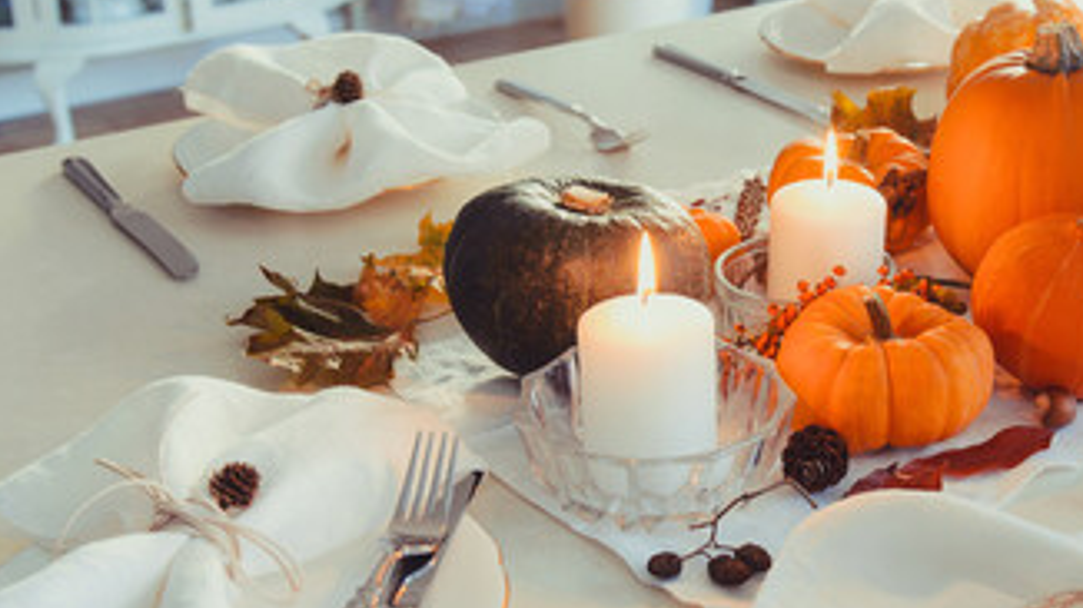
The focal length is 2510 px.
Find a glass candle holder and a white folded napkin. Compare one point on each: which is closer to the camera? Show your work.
Glass candle holder: pixel (656, 476), depth ≈ 130.4 cm
White folded napkin: pixel (343, 134), depth ≈ 173.6 cm
Depths: 130.4 < 173.6
Answer: glass candle holder
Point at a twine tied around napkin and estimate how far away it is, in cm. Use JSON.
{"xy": [194, 523], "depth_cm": 122.9}
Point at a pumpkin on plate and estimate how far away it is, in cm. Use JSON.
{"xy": [1061, 151], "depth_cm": 149.9}
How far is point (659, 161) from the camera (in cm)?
181.4
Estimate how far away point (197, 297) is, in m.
1.589
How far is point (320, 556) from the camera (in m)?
1.270
